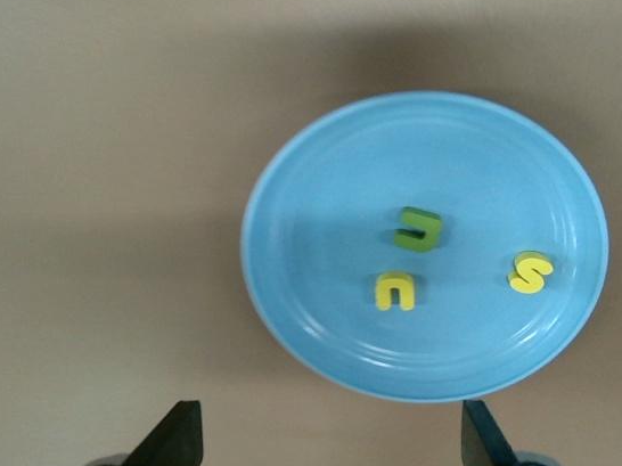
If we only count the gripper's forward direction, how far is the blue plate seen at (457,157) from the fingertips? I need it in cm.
7.3
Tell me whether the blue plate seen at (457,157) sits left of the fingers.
nope
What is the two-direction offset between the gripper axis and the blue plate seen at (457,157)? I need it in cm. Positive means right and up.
(6.0, 10.0)
